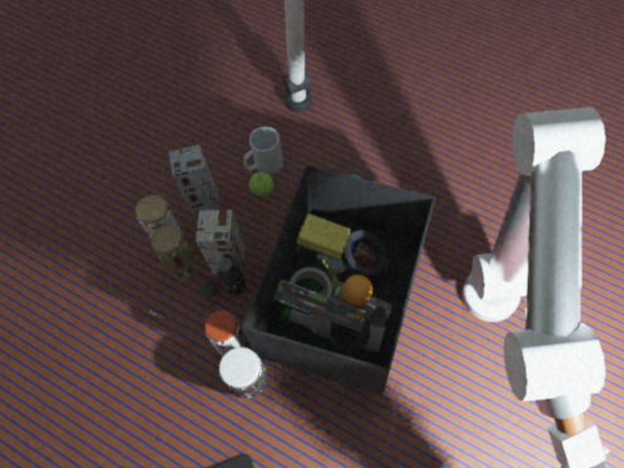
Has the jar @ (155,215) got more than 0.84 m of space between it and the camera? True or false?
true
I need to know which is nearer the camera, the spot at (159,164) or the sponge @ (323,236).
sponge @ (323,236)
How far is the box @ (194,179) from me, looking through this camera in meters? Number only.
1.36
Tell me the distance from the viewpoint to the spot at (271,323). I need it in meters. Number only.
1.35
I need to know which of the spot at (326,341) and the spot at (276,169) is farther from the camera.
spot at (276,169)
